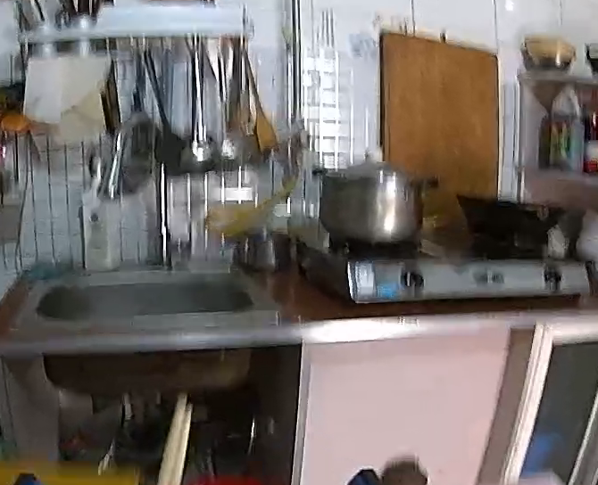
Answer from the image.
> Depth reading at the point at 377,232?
1.21 m
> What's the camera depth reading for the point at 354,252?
1.23 m
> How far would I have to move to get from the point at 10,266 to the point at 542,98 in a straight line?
1.79 m
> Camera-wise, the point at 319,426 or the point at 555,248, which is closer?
the point at 319,426
